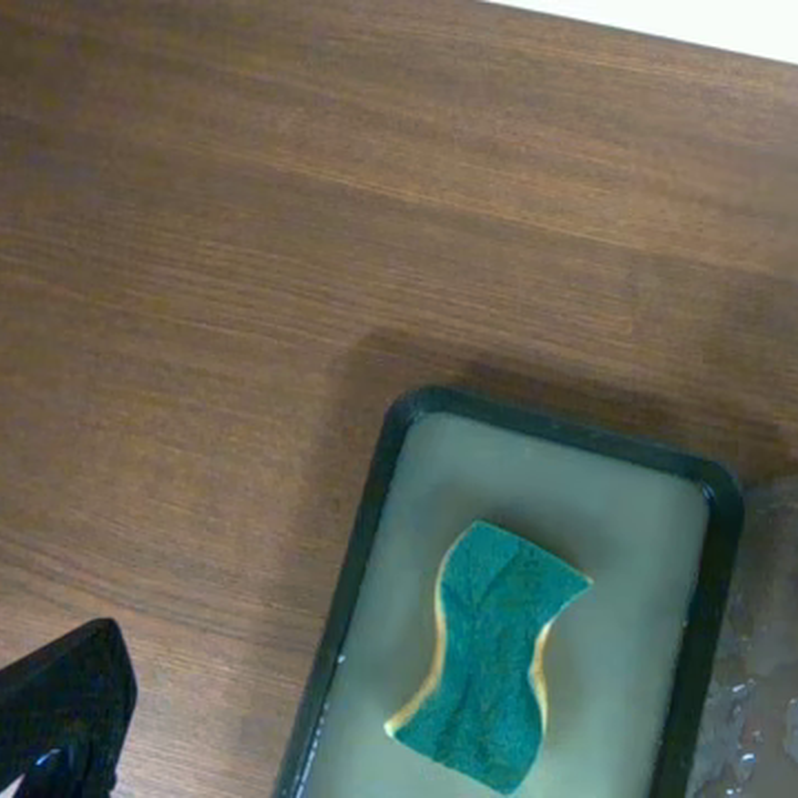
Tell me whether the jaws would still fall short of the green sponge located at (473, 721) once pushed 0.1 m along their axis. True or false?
True
